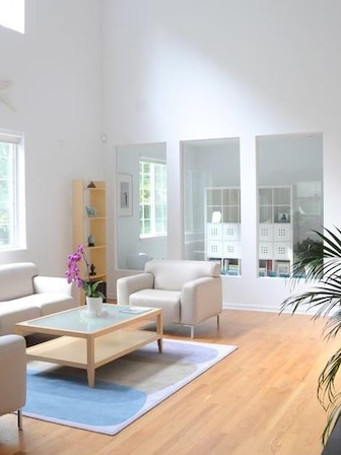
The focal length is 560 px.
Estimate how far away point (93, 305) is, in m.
5.230
